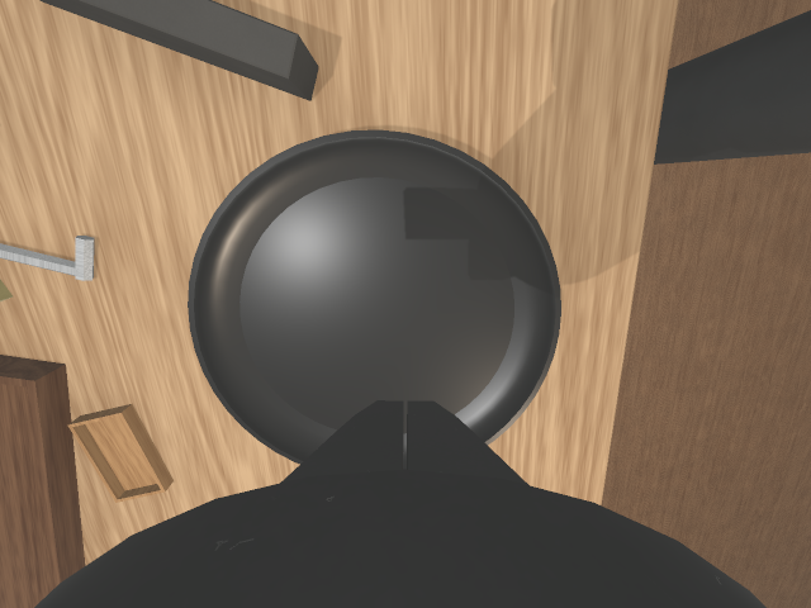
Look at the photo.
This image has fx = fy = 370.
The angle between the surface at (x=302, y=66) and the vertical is 0°.
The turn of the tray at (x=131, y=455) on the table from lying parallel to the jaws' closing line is 76°.
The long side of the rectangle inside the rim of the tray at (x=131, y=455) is 68 millimeters.
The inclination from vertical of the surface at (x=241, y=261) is 70°.
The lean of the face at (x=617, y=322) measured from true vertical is 90°.
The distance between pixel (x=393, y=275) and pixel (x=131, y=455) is 246 millimeters.
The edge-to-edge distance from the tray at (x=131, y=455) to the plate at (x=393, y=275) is 77 millimeters.
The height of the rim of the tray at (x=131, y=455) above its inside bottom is 9 millimeters.
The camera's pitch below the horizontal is 72°.
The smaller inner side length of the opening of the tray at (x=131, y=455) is 36 millimeters.
